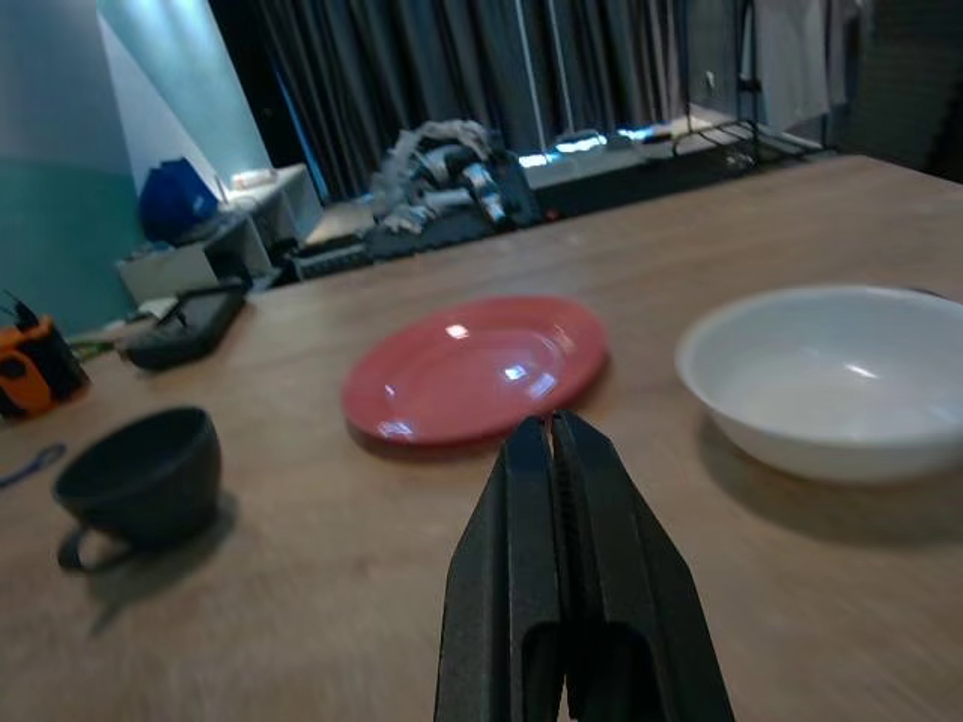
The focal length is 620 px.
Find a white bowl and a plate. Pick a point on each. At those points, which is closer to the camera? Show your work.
White bowl: pixel (834, 382), depth: about 36.4 cm
Plate: pixel (459, 376), depth: about 49.1 cm
Comparison: 36.4 < 49.1
Closer to the camera: white bowl
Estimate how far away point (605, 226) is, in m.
0.759
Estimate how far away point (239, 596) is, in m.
0.337
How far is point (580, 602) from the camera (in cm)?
7.0
